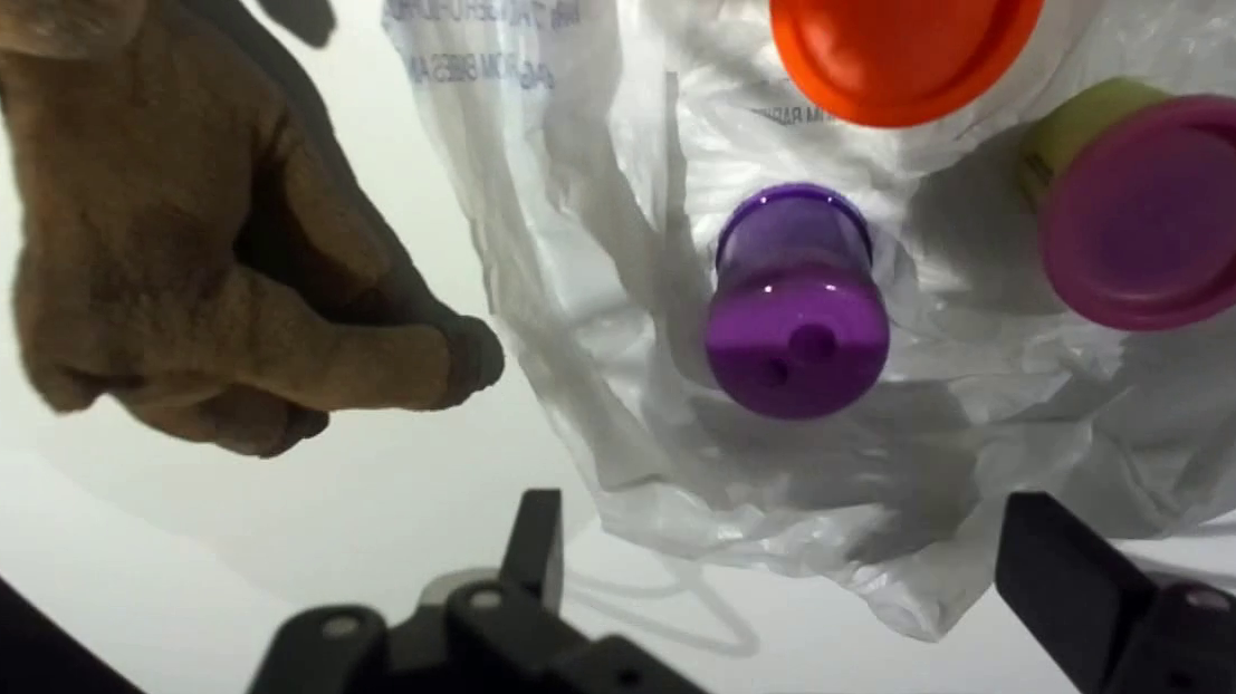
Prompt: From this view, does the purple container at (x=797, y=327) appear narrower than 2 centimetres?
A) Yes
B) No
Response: B) No

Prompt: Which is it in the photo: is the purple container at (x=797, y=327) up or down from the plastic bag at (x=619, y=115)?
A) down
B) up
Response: A) down

